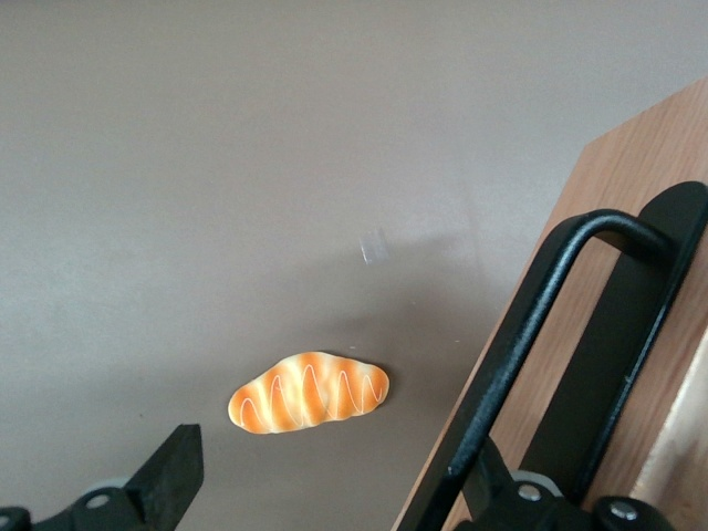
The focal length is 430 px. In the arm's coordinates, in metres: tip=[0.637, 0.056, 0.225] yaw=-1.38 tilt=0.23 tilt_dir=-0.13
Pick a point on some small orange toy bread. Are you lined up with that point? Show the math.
Small orange toy bread: at (309, 394)
Going straight down, the gripper lands at: (325, 342)
Error right in the picture ≈ -0.013 m
Error up in the picture ≈ -0.041 m
Picture right, in the arm's axes = (cos(yaw), sin(yaw)) = (cos(-1.38), sin(-1.38)) = (0.190, -0.982)
Picture up, in the arm's axes = (-sin(yaw), cos(yaw)) = (0.982, 0.190)
Move = error right * picture right + error up * picture up = -0.013 * (0.190, -0.982) + (-0.041) * (0.982, 0.190) = (-0.043, 0.005) m
New position = tip + move = (0.637, 0.056) + (-0.043, 0.005) = (0.594, 0.061) m
Distance to move = sqrt((-0.043)^2 + 0.005^2) = 0.043 m
Lined up (within 0.02 m)? 0.043 >= 0.02, so no
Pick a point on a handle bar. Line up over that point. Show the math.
Handle bar: at (531, 332)
Going straight down, the gripper lands at: (325, 342)
Error right in the picture ≈ 0.058 m
Error up in the picture ≈ 0.032 m
Picture right, in the arm's axes = (cos(yaw), sin(yaw)) = (cos(-1.38), sin(-1.38)) = (0.190, -0.982)
Picture up, in the arm's axes = (-sin(yaw), cos(yaw)) = (0.982, 0.190)
Move = error right * picture right + error up * picture up = 0.058 * (0.190, -0.982) + 0.032 * (0.982, 0.190) = (0.042, -0.051) m
New position = tip + move = (0.637, 0.056) + (0.042, -0.051) = (0.679, 0.005) m
Distance to move = sqrt(0.042^2 + (-0.051)^2) = 0.066 m
Lined up before the move (within 0.02 m)? 0.066 >= 0.02, so no
